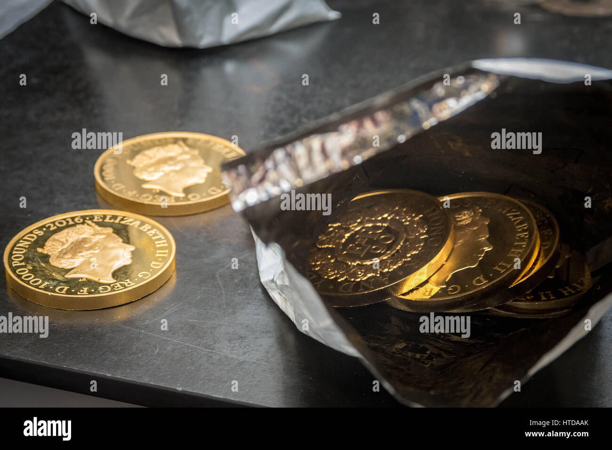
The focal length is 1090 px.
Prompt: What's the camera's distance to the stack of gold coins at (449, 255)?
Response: approximately 658 mm

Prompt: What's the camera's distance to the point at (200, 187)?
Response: approximately 761 mm

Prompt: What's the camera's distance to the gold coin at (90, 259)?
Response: approximately 664 mm

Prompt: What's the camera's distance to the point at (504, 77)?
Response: approximately 660 mm

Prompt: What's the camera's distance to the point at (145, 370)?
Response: approximately 603 mm

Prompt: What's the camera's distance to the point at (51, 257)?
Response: approximately 667 mm

